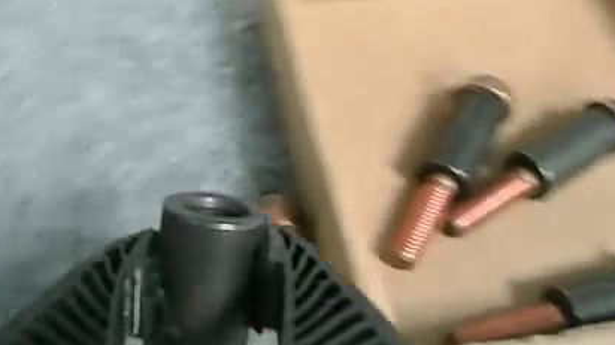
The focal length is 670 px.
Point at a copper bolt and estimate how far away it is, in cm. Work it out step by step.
Location: (517, 184)
Edges: (445, 225), (534, 175)
Apparent span = √((534 − 445)² + (225 − 175)²) = 102 px
Real span ≈ 3.1 cm
Distance from the camera = focal length × real span ÷ apparent span = 670 × 3.1 ÷ 102 = 20.4 cm
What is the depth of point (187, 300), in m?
0.115
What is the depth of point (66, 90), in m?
0.227
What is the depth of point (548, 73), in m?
0.241
